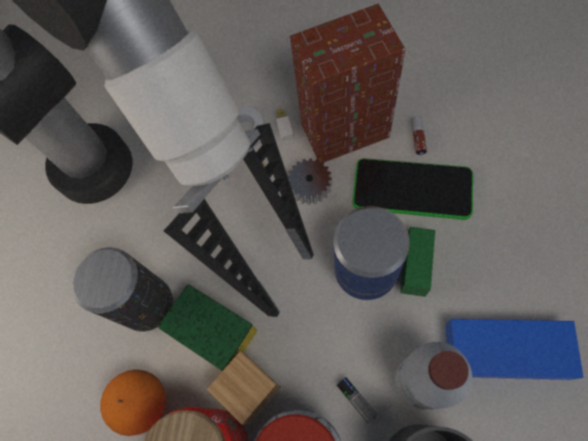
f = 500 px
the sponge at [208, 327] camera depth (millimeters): 544
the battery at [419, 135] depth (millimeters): 636
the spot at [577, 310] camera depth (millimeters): 557
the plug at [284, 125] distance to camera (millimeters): 660
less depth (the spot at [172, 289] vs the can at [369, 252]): can at [369, 252]
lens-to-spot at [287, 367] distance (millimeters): 561
